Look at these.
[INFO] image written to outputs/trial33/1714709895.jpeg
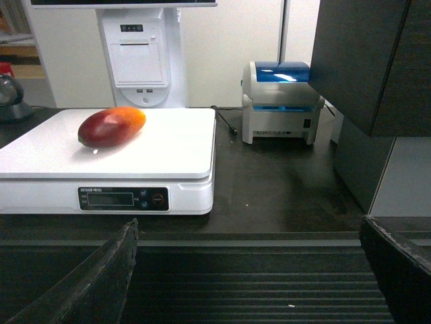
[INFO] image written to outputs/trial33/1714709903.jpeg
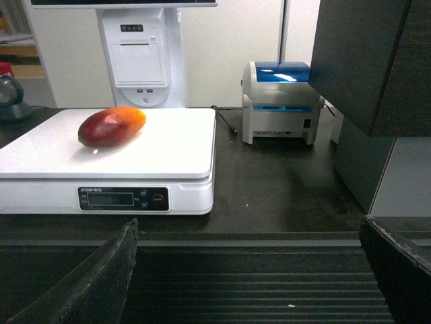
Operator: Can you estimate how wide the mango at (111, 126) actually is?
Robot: around 0.061 meters
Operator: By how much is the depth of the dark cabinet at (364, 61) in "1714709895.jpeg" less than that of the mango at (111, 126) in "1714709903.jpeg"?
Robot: 0.099 meters
